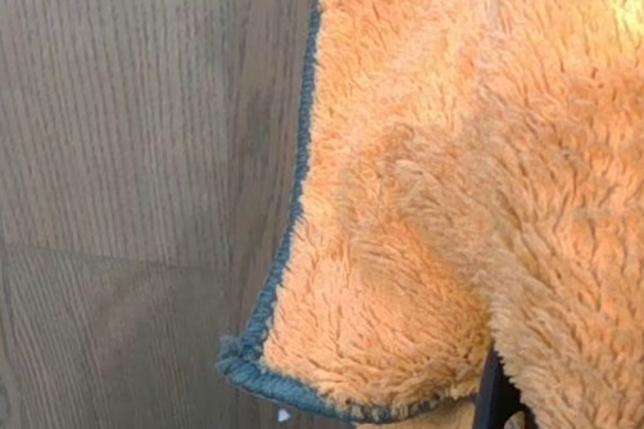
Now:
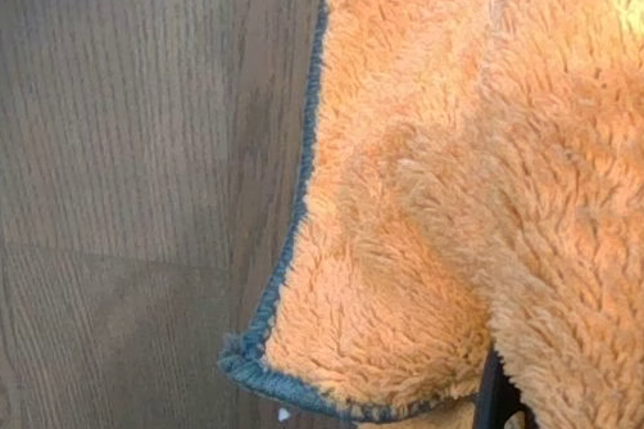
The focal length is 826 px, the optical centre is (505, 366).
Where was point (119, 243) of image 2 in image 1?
[119, 244]
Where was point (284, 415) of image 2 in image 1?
[283, 416]
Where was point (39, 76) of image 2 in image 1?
[39, 78]
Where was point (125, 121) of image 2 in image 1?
[125, 122]
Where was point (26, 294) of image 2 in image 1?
[26, 295]
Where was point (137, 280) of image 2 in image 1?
[137, 281]
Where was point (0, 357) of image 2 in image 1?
[0, 358]
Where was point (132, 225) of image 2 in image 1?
[132, 226]
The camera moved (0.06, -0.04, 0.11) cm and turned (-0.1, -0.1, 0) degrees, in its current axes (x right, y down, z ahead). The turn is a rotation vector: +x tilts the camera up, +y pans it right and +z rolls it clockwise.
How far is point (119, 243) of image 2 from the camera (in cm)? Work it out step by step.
In image 1: (119, 244)
Lens distortion: small
Without the rotation = (119, 244) rotated by (0.1, 0.1, 0) degrees = (121, 243)
Shift in x = 121 - 119 = 2 px, too small to triangulate
Estimated depth ≈ 45.2 cm
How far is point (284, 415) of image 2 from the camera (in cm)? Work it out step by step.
In image 1: (283, 416)
Lens distortion: small
Without the rotation = (283, 416) rotated by (0.1, 0.1, 0) degrees = (285, 415)
Shift in x = 285 - 284 = 1 px, too small to triangulate
Estimated depth ≈ 48.7 cm
